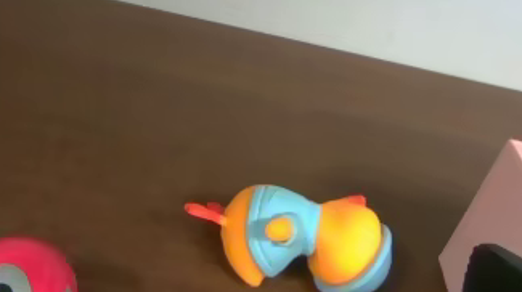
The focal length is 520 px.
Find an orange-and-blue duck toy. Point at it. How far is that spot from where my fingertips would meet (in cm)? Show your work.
Where the fingertips would meet: pixel (216, 275), depth ≈ 9.5 cm
Orange-and-blue duck toy: pixel (278, 227), depth ≈ 28.2 cm
Ahead = object depth - fingertip depth = 28.2 - 9.5 = 18.7 cm
Right of the fingertips ≈ 3.2 cm
Down from the fingertips ≈ 4.0 cm
Straight-line distance = sqrt(ahead^2 + right^2 + down^2) = sqrt(18.7^2 + 3.2^2 + 4.0^2) = 19.4 cm
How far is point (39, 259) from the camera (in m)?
0.23
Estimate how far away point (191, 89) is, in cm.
48.4
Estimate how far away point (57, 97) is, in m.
0.43
